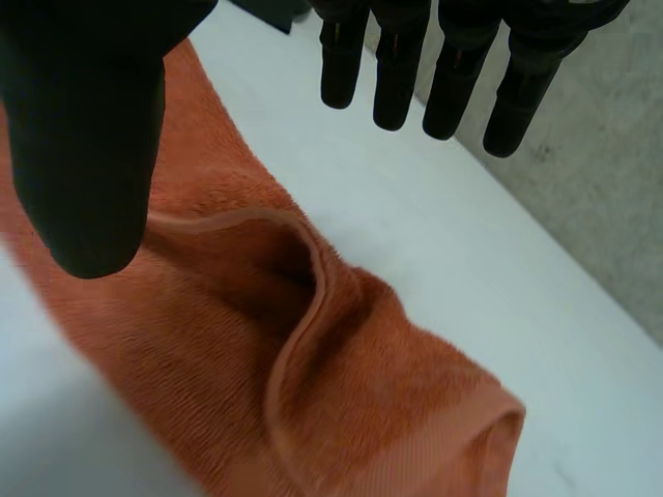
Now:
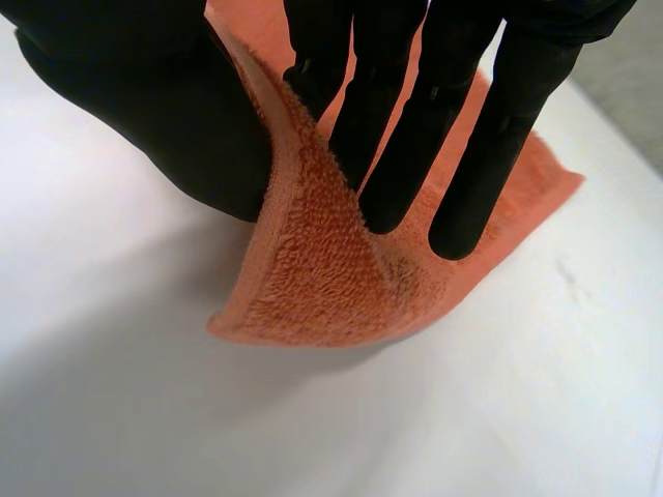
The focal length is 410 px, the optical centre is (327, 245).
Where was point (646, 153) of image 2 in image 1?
[609, 287]
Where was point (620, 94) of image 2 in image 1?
[578, 231]
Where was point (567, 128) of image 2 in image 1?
[537, 274]
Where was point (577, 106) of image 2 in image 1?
[542, 244]
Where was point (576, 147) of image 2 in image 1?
[548, 296]
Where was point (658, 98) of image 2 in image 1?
[613, 238]
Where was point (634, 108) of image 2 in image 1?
[593, 244]
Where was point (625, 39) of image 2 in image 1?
[577, 183]
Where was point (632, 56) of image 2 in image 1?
[585, 198]
